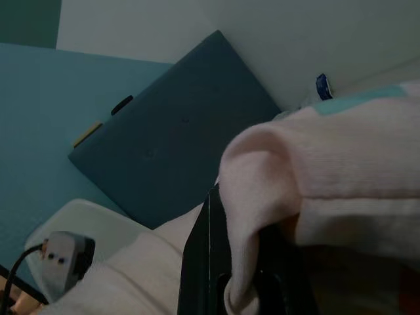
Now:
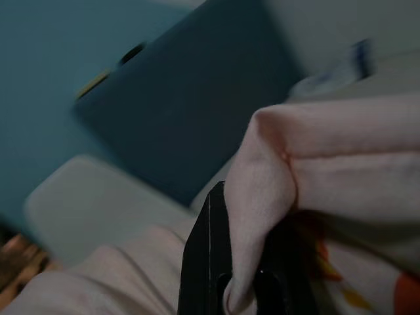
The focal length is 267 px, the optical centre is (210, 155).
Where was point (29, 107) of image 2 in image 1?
[29, 159]
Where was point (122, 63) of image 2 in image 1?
[113, 112]
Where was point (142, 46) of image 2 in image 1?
[132, 97]
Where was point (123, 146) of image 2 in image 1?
[116, 187]
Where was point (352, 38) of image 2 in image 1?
[315, 71]
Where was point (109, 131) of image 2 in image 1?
[103, 174]
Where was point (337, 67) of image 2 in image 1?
[308, 97]
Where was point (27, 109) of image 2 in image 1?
[27, 161]
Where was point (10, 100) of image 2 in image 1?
[12, 154]
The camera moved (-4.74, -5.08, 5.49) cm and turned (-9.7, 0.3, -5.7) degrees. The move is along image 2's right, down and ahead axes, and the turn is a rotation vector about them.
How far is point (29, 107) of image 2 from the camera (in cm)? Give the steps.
Same point in image 1: (29, 159)
Lens distortion: small
Without the rotation = (29, 159) rotated by (9.7, -0.3, 5.7) degrees = (26, 95)
Disparity in y = 95 − 107 = -12 px
Pixels from centre = 95 − 155 = -60 px
Depth = (focal length × move down − pixels from centre × move ahead) ÷ disparity = (267 × (-5.08) − (-60) × 5.49) ÷ (-12) = (-1356.36 − (-329.4)) ÷ (-12) = -1026.96 ÷ (-12) = 85.6 cm
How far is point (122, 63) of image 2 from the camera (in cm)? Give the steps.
Same point in image 1: (113, 112)
Lens distortion: small
Without the rotation = (113, 112) rotated by (9.7, -0.3, 5.7) degrees = (114, 54)
Disparity in y = 54 − 63 = -9 px, too small to triangulate
Depth by eye ≈ 91.8 cm
